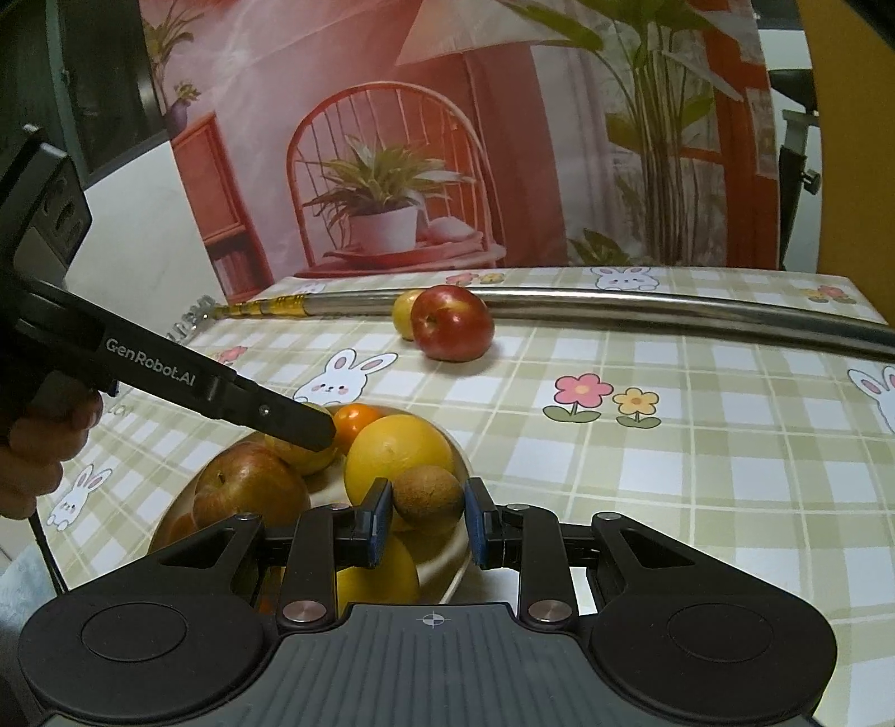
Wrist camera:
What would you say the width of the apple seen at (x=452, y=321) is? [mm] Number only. 68
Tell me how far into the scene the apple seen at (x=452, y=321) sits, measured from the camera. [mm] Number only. 327
